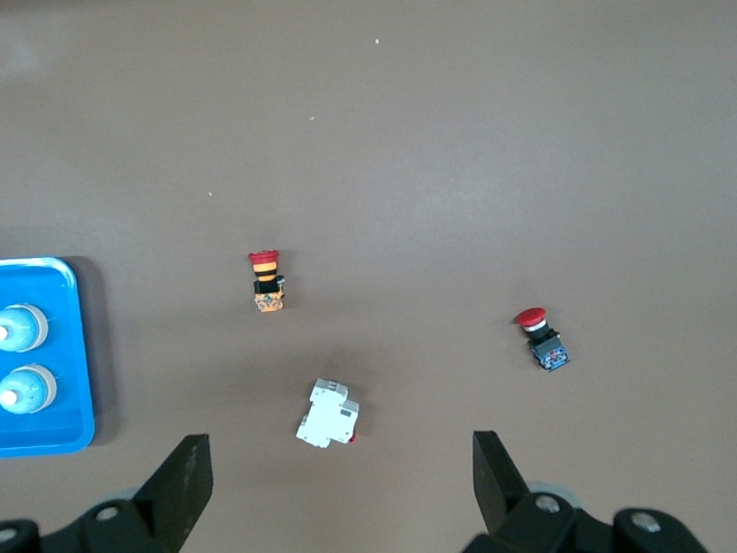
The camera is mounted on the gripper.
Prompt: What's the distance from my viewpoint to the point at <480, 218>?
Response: About 58.6 cm

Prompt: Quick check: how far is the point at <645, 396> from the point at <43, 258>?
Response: About 81.9 cm

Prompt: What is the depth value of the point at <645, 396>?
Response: About 60.3 cm

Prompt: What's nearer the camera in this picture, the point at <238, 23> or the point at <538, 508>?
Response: The point at <538, 508>

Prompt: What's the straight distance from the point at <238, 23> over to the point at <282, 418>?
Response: About 52.6 cm

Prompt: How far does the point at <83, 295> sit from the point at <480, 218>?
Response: About 54.8 cm

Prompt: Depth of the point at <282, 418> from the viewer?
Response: About 61.5 cm

